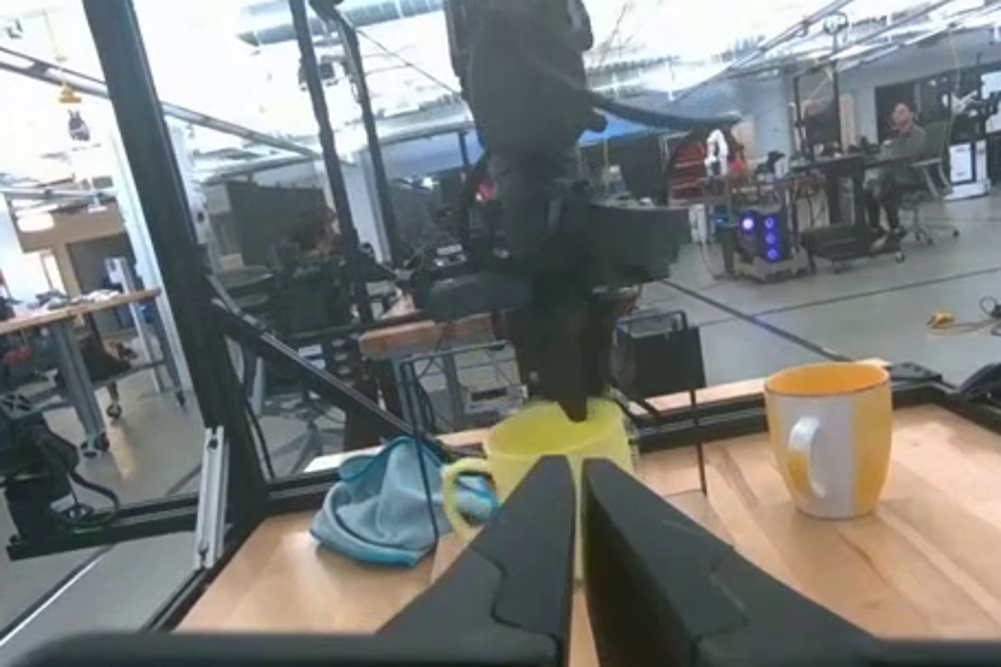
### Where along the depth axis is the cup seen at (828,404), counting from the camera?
0.511 m

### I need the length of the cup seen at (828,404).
0.122 m

